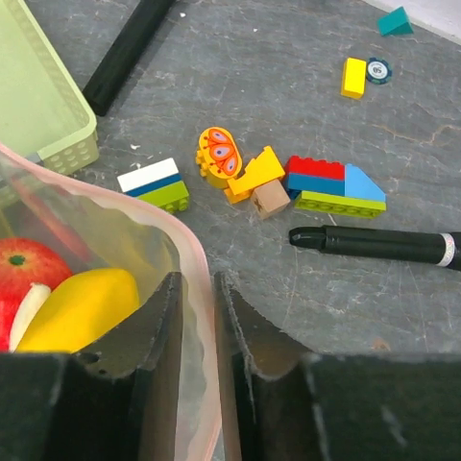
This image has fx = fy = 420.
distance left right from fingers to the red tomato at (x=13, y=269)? The arm's lateral step to align the jaws with the red tomato at (x=13, y=269) is 97 millimetres left.
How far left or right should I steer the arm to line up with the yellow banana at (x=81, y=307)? The horizontal offset in the image from the tool tip to the yellow banana at (x=81, y=307) is 53 millimetres left.
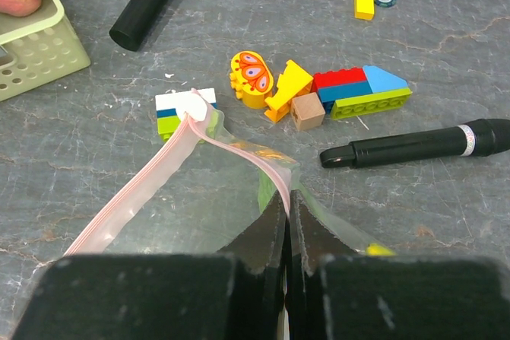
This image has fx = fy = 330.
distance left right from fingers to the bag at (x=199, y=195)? The arm's lateral step to align the jaws with the bag at (x=199, y=195) is 97 millimetres left.
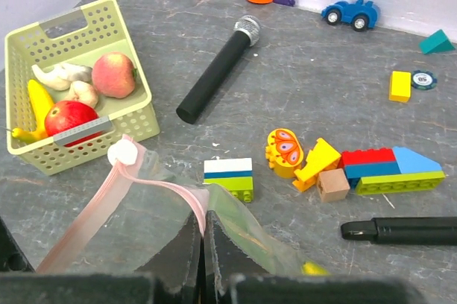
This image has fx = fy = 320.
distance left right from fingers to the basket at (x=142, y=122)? The arm's lateral step to align the jaws with the basket at (x=142, y=122) is 92 millimetres left.
